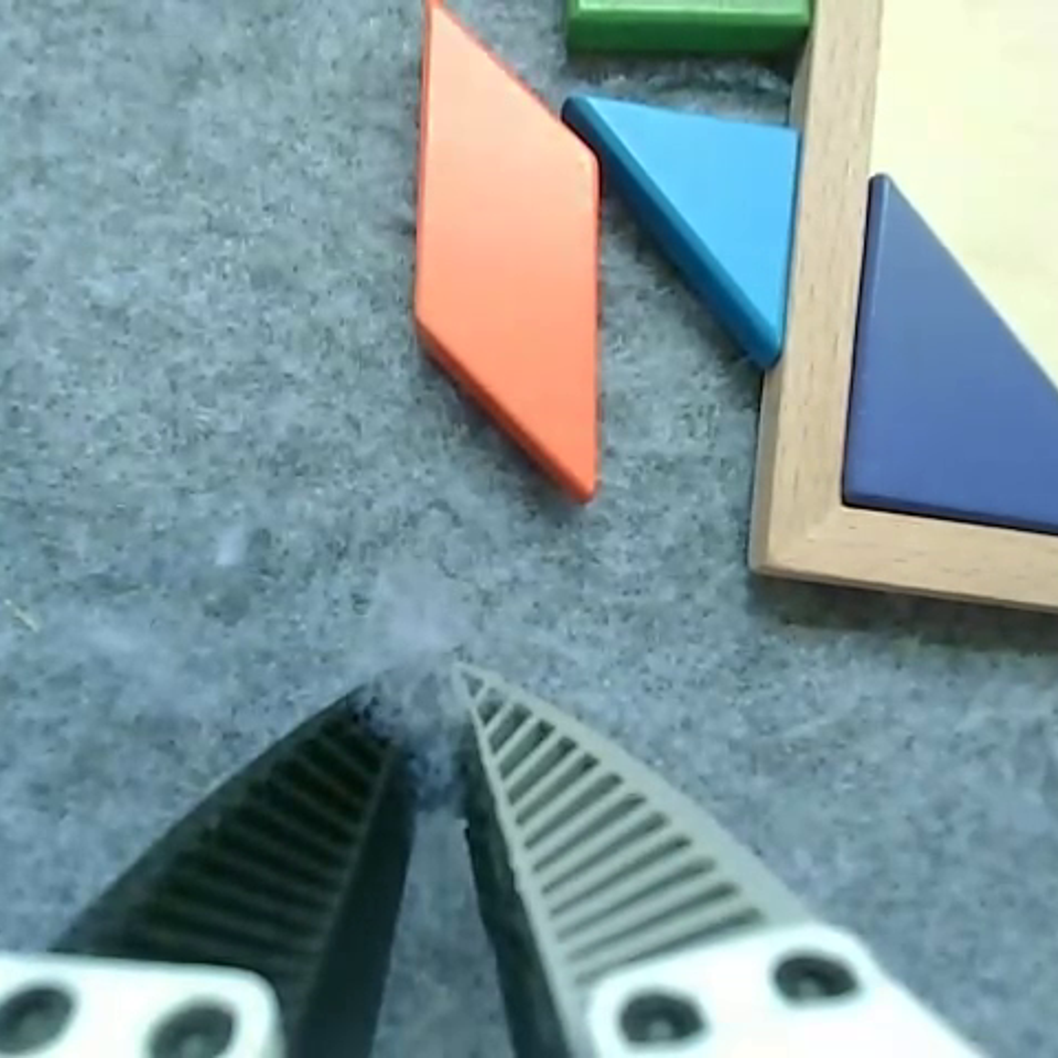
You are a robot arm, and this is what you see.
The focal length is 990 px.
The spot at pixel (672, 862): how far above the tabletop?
44 millimeters
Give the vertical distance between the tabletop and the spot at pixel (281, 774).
27 millimeters
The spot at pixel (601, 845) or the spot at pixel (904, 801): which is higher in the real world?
The spot at pixel (601, 845)
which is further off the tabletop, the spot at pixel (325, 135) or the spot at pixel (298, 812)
The spot at pixel (298, 812)
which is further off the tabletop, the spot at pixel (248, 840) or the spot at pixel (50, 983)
The spot at pixel (50, 983)
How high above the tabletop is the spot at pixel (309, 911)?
43 millimeters
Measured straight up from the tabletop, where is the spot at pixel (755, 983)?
63 millimeters
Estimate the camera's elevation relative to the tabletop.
138 millimeters
